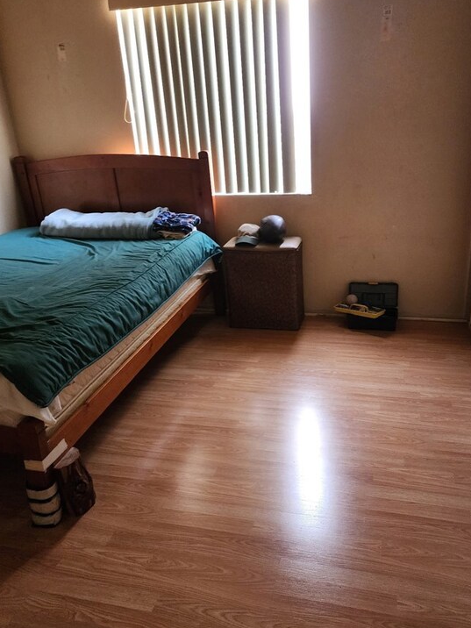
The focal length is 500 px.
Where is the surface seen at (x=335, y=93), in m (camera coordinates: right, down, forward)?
(0.60, -1.32, 2.94)

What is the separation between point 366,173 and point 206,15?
4.46 feet

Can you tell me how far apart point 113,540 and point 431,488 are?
117cm

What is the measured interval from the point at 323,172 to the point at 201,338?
132 centimetres

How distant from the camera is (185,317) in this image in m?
2.94

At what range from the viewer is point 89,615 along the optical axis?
1499 mm

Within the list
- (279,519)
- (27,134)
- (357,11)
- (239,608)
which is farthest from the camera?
(27,134)

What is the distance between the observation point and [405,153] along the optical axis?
295 centimetres

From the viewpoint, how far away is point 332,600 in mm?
1481

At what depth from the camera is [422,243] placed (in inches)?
122

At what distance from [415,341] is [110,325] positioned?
1846 millimetres

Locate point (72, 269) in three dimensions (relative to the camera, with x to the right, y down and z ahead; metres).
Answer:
(-0.86, -0.23, 2.63)

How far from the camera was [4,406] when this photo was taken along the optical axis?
5.46 feet

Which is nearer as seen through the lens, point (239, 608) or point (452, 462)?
point (239, 608)

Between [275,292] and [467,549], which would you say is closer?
[467,549]

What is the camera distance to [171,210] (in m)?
3.39

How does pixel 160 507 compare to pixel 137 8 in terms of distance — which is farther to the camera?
pixel 137 8

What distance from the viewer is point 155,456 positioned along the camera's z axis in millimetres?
2156

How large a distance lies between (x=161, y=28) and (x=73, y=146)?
1004 millimetres

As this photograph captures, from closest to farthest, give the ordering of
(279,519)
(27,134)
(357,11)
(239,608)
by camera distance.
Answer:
(239,608), (279,519), (357,11), (27,134)

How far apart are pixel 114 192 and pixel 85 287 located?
1.35 metres

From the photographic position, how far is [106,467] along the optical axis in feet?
6.91

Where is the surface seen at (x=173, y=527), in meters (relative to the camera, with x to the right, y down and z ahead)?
(-0.22, 0.76, 1.78)
